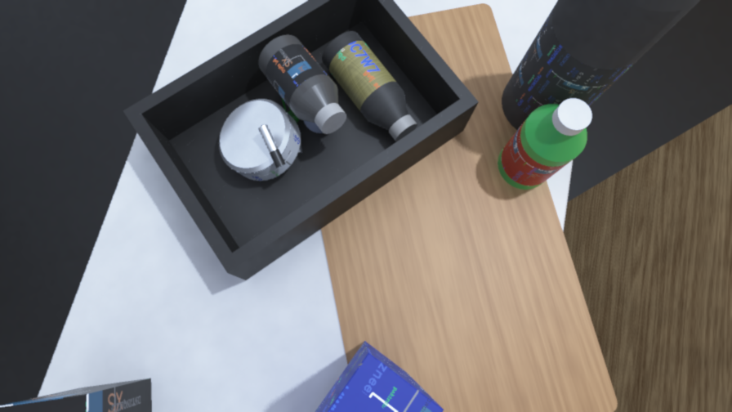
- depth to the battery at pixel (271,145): 18.9 in
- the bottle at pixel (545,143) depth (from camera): 17.5 in
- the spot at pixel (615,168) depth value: 56.6 in
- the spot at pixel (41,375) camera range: 50.2 in
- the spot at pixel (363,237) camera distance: 20.8 in
